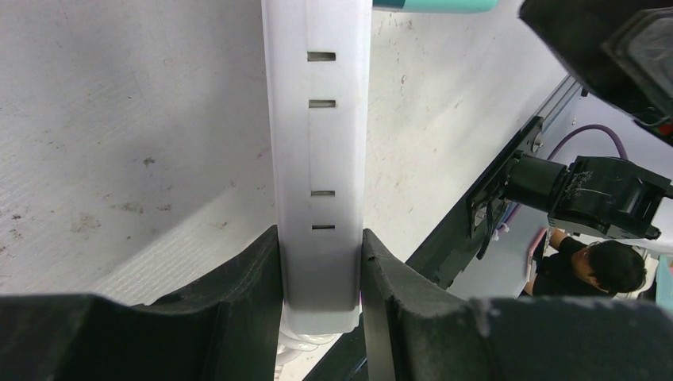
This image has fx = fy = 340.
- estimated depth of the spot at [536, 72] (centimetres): 41.3
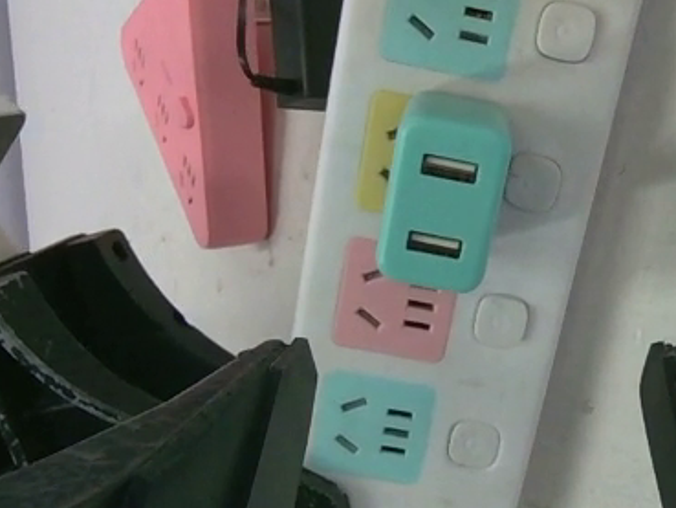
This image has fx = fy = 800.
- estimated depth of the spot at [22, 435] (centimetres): 23.8
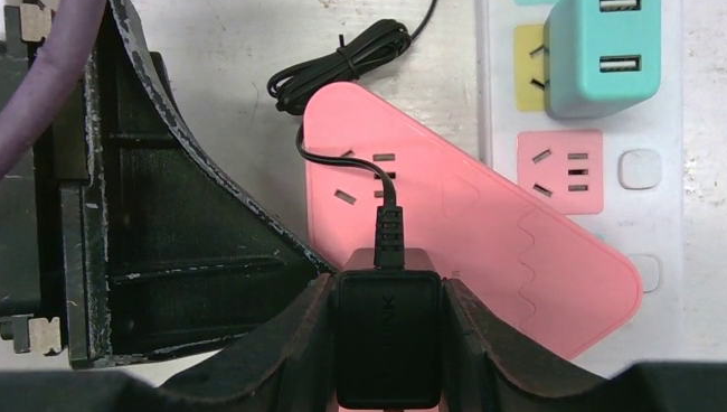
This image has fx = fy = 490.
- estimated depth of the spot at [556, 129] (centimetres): 18.9
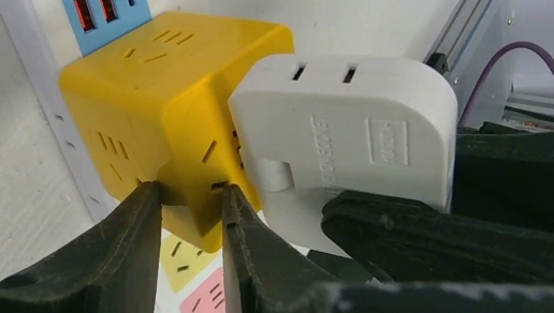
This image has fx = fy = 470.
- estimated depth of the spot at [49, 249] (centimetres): 20.0
